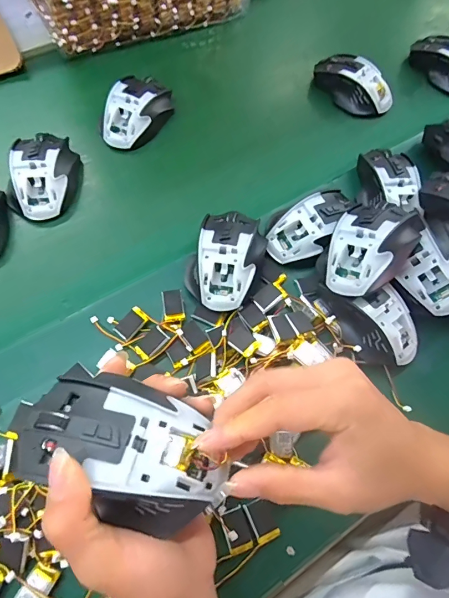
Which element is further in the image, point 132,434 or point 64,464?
point 132,434

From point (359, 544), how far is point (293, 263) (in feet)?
0.987

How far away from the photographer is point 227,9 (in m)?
0.633

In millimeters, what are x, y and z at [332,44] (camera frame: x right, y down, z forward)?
(333, -786, 1225)

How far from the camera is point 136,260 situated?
476mm

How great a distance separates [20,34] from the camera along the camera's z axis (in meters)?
0.581

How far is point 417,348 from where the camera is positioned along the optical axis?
15.37 inches

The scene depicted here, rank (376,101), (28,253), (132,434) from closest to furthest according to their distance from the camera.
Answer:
(132,434) → (28,253) → (376,101)

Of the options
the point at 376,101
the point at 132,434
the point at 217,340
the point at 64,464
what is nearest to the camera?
the point at 64,464

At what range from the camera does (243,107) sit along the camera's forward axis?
577mm

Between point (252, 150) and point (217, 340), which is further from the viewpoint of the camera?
point (252, 150)

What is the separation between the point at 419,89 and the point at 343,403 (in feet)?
1.840

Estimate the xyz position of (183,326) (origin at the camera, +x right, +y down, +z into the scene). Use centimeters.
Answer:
(-4.1, 2.8, 39.3)

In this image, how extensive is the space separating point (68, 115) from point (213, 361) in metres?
0.407

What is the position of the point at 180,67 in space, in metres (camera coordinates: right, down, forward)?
(-0.064, -0.339, 0.581)

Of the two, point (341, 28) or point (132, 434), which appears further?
point (341, 28)

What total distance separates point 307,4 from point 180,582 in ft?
4.662

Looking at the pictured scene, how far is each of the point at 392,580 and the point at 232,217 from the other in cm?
36.7

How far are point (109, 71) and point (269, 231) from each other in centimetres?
35.7

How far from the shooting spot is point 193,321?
0.394m

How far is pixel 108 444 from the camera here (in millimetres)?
205

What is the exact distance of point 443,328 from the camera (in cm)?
40.1

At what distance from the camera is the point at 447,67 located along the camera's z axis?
574 mm
